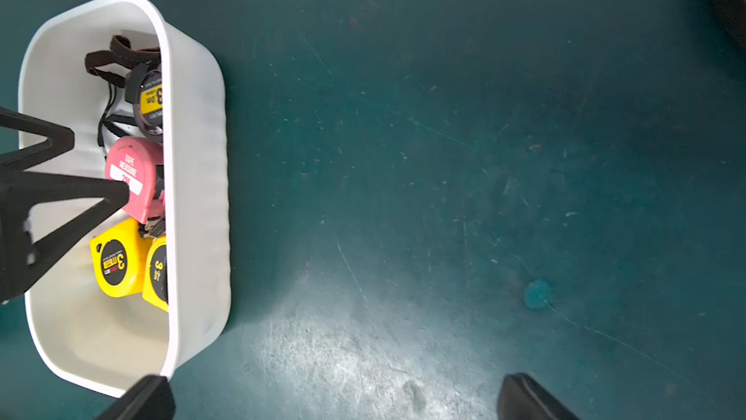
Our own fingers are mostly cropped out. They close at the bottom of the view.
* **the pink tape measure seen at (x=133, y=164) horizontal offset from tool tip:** left by 6.1in
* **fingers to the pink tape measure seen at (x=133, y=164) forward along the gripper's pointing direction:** 7.8in
